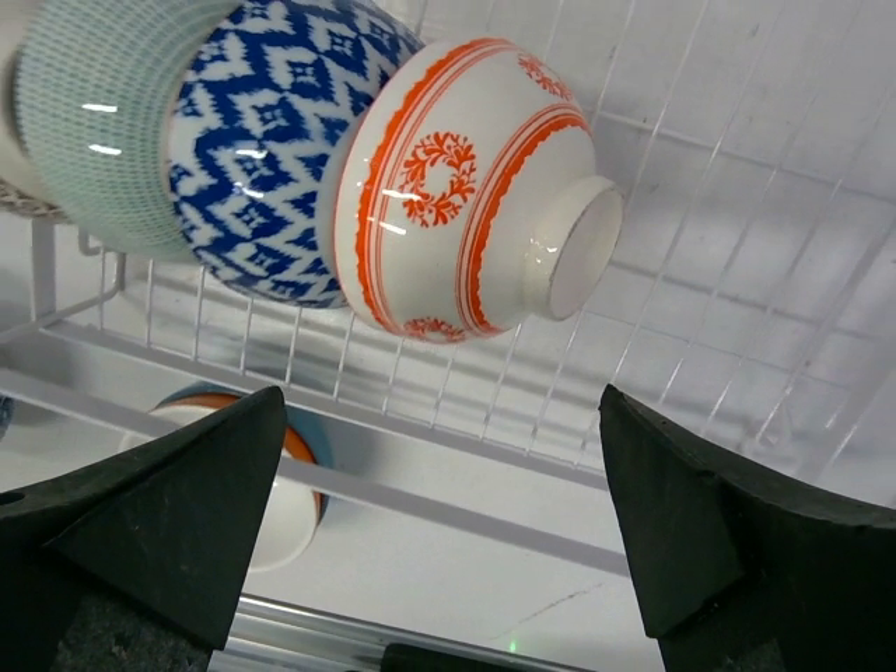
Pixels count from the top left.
- I need the approach-axis distance from the fingertips to the blue-white floral bowl at 282,84. Report lengths in cm. Number only.
= 7.0
- sideways move needed to align with the dish rack at 742,308? Report lengths in cm. Number only. Use signs: + is right.
= 15.6
- Determine the left-right offset of the blue-white floral bowl at 282,84 from the fingertips. Report lengths in cm. Number only. Positive means right.
= -4.5
- What's the sideways correction so the jaws line up with the white bowl at 480,217? Report lengths in cm. Number only. Use signs: + is right.
= 1.1
